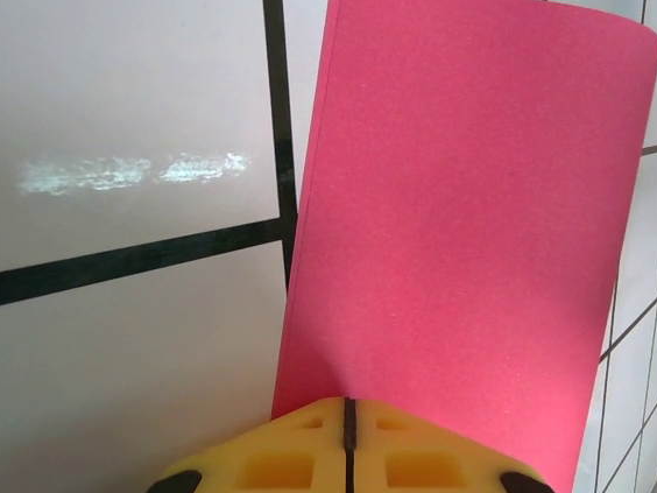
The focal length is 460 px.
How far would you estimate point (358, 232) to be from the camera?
0.092 meters

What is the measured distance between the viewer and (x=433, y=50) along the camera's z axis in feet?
0.320

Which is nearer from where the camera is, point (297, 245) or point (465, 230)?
point (297, 245)

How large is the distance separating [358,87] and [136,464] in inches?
2.90

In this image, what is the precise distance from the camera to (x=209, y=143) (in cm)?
7.0

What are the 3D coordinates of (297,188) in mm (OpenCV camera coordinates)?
(-5, -10, 82)

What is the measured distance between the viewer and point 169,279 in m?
0.068

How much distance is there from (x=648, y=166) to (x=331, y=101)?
0.227 meters

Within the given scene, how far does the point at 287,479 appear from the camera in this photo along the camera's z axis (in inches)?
2.89

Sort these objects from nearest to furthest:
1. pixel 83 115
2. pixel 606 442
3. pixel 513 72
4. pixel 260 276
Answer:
1. pixel 83 115
2. pixel 260 276
3. pixel 513 72
4. pixel 606 442

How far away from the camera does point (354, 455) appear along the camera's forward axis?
6.9 cm

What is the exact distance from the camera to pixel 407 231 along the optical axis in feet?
0.325

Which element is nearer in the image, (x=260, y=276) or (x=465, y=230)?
(x=260, y=276)

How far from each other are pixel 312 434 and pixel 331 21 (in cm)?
7.1

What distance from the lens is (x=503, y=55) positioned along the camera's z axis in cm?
10.6

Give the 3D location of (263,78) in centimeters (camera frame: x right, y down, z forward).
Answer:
(-1.0, -2.7, 7.4)

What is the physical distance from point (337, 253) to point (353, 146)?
0.068ft

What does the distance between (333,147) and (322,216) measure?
0.013m

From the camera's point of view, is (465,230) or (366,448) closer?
(366,448)

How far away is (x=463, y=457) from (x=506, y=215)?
0.066 metres

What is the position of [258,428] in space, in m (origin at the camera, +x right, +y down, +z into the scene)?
(-0.012, 0.031, 0.078)

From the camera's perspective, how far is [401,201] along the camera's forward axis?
0.097 m

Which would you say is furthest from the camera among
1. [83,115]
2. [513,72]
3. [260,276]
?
[513,72]
